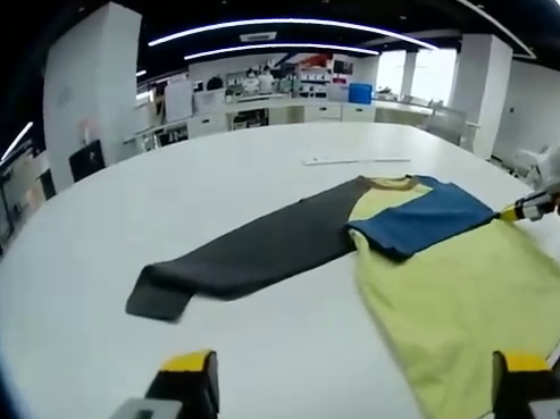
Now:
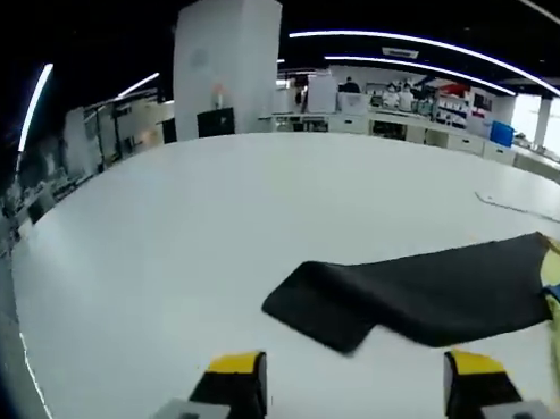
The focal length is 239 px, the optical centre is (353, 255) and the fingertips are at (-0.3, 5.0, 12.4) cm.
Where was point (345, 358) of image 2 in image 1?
[173, 324]
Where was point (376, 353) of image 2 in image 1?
[191, 315]
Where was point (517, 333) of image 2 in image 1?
[314, 270]
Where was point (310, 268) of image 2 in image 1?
[146, 271]
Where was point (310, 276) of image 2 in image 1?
[148, 276]
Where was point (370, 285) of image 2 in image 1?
[185, 269]
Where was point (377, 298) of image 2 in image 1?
[185, 277]
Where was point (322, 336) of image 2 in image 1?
[157, 315]
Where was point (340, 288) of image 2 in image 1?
[162, 279]
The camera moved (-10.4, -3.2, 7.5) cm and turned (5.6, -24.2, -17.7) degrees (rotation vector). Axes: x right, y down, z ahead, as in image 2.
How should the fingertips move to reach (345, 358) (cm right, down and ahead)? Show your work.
In image 1: (173, 324)
Lens distortion: too large to triangulate
Depth ≈ 17.2 cm
Right of the camera ≈ -0.6 cm
Down from the camera ≈ 7.9 cm
From the fingertips = (right, down, depth) - fingertips = (-0.6, 7.9, 17.2) - (-0.3, 5.0, 12.4) = (-0.3, 2.9, 4.8) cm
Between the fingers? no
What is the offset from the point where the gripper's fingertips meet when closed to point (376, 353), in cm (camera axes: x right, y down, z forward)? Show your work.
In image 1: (191, 315)
Lens distortion: too large to triangulate
Depth ≈ 17.5 cm
Right of the camera ≈ 1.8 cm
Down from the camera ≈ 7.7 cm
From the fingertips = (right, down, depth) - fingertips = (1.8, 7.7, 17.5) - (-0.3, 5.0, 12.4) = (2.1, 2.7, 5.1) cm
Between the fingers? no
